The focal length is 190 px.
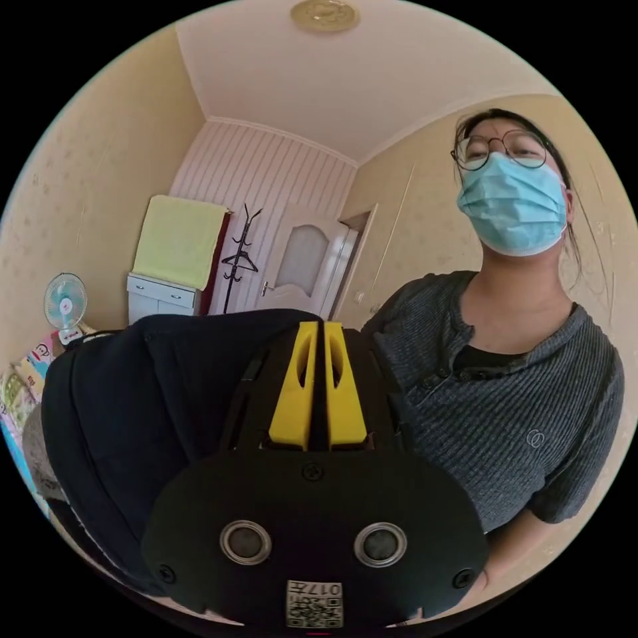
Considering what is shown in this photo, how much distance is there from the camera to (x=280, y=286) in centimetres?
216.9

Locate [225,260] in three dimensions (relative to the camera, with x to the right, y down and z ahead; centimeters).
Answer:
(-105.5, -70.0, 180.1)

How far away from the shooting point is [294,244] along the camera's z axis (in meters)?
2.050

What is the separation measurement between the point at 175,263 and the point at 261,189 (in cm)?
125.0

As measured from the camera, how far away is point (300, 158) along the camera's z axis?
172.0 centimetres

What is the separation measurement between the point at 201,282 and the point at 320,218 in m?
1.501

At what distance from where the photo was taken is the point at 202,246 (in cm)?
152.1

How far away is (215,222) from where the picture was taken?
1.510m

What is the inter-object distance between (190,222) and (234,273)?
0.730m

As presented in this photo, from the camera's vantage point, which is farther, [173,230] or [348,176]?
[348,176]

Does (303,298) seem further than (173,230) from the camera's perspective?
Yes

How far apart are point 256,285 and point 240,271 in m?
0.256

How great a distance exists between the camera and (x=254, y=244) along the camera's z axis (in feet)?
6.341

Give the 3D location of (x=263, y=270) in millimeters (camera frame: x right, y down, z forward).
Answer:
(-692, -637, 2066)

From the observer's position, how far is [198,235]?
147.6cm

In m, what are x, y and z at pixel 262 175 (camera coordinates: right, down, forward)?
(-0.694, -1.737, 1.684)

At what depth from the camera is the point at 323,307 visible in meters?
2.334

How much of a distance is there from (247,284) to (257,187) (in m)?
1.156

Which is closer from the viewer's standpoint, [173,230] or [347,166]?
[173,230]

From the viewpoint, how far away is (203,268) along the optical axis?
1.581 metres

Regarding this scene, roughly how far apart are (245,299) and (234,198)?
1.202 metres
